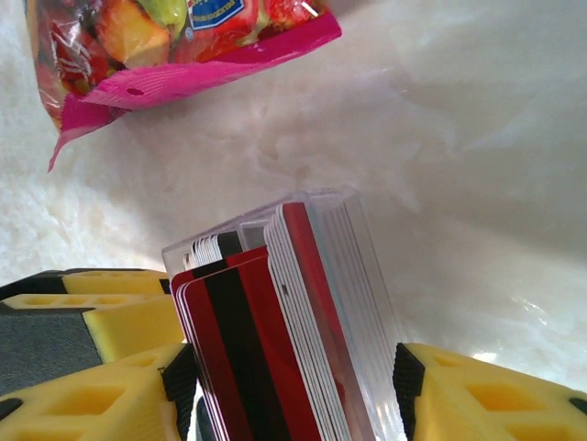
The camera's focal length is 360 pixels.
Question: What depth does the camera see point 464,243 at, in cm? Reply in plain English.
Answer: The distance from the camera to point 464,243 is 12.7 cm.

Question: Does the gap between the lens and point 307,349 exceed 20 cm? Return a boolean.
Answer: false

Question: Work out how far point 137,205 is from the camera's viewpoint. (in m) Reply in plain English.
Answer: In this image, the depth of point 137,205 is roughly 0.253 m.

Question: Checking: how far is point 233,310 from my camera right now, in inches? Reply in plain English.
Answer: Measured from the camera, point 233,310 is 3.5 in away.

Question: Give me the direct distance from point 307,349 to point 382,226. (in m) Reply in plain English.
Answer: A straight line from point 307,349 to point 382,226 would be 0.077 m long.

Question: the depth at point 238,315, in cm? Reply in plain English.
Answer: Looking through the camera, point 238,315 is about 8.8 cm away.

